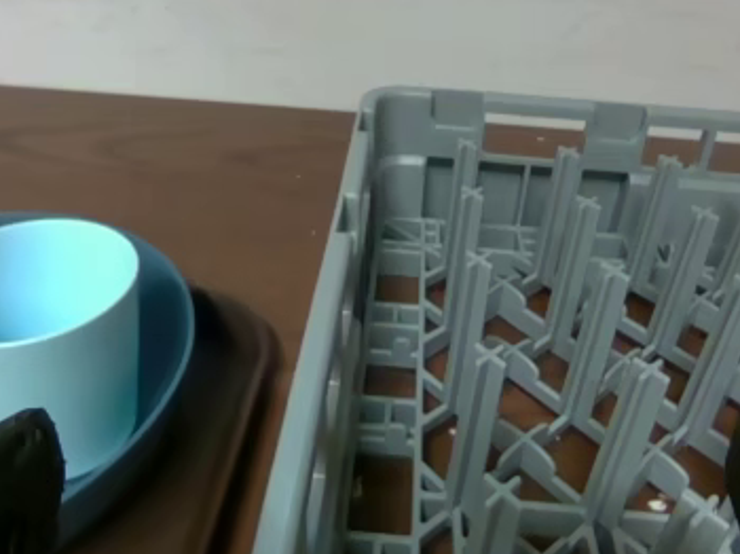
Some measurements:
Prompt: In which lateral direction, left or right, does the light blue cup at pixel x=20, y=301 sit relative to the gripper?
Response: left

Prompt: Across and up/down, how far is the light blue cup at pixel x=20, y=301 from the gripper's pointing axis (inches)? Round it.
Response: 6 left and 3 down

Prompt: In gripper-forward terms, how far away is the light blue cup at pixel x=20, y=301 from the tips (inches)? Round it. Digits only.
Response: 7

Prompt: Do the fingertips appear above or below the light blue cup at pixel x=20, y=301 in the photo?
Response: below

